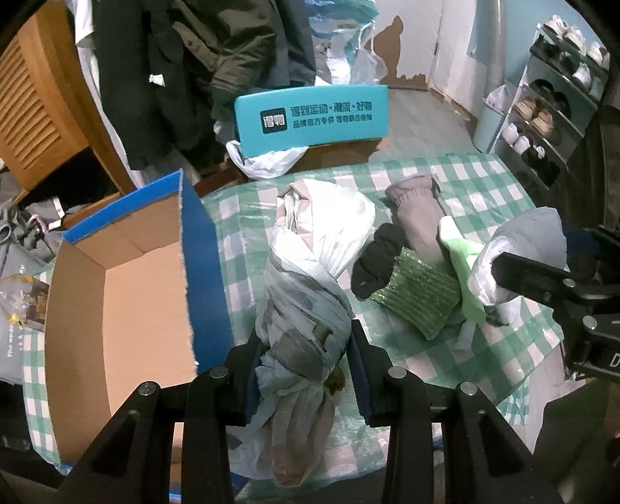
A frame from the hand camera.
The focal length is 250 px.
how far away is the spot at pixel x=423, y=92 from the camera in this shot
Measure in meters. 1.426 meters
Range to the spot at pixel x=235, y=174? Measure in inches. 27.5 inches
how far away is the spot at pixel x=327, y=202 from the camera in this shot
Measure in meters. 0.100 meters
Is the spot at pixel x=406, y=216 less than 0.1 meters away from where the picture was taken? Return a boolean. false
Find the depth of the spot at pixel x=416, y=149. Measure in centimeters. 102.5 centimeters
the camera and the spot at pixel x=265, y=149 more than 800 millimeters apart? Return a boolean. false
